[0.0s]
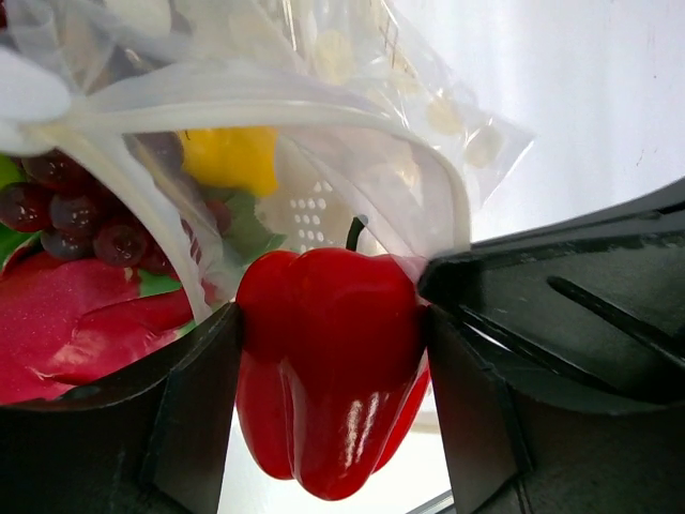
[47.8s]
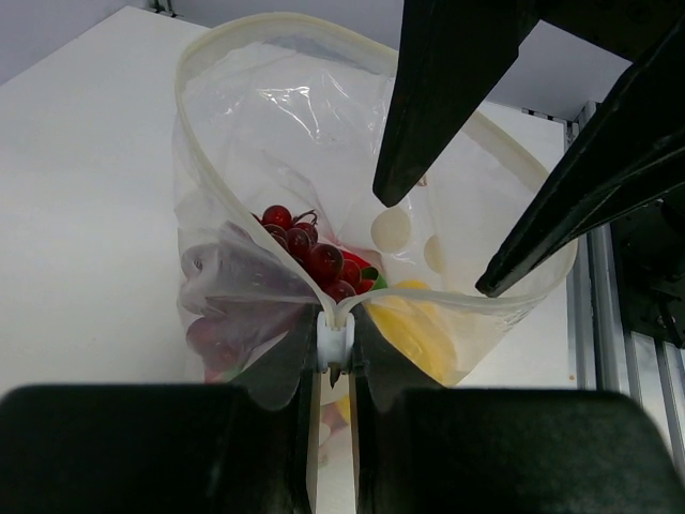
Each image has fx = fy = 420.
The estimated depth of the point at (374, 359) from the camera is 0.093 metres.
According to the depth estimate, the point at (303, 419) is 0.075 metres from the camera.
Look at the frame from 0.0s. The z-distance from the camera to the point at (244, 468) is 0.313 metres.
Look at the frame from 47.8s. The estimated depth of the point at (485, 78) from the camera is 0.127 metres.
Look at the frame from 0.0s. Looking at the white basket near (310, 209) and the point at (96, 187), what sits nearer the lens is the point at (96, 187).
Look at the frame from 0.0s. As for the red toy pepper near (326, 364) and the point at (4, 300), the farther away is the point at (4, 300).
